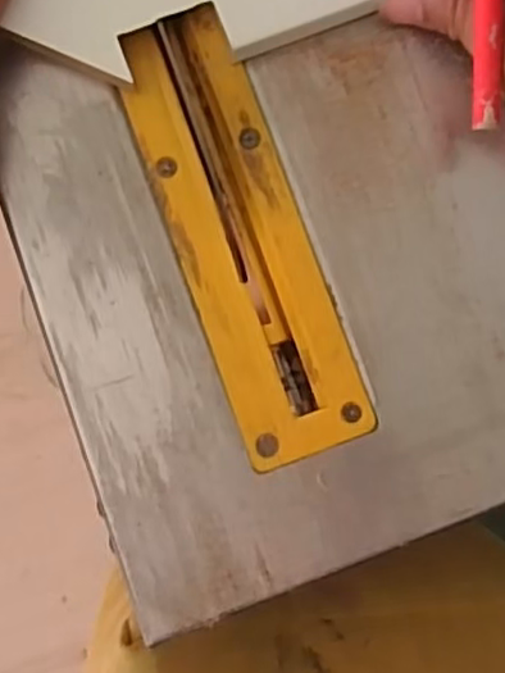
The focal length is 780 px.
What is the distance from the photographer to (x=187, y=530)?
0.295 meters

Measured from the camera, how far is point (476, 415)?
295mm

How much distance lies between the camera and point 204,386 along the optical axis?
0.974 feet

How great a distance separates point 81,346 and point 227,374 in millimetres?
56

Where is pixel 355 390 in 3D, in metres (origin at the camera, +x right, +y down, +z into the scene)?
(0.040, 0.020, 0.297)

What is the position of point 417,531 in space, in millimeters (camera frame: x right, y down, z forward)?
(62, 72, 293)

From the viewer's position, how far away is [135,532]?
0.294 m

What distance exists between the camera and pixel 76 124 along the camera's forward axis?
0.303 metres

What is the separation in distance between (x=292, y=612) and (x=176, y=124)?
0.215m

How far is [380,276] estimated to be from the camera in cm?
29.8

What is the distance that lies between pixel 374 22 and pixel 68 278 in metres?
0.157

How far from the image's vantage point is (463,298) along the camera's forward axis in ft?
0.977

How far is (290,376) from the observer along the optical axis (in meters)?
0.316

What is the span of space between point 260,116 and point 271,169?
2.2 cm

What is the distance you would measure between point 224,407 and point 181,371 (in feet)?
0.070

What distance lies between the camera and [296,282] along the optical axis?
11.80 inches

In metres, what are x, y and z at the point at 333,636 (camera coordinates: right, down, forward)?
(0.036, 0.129, 0.348)

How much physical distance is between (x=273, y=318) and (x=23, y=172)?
0.111m
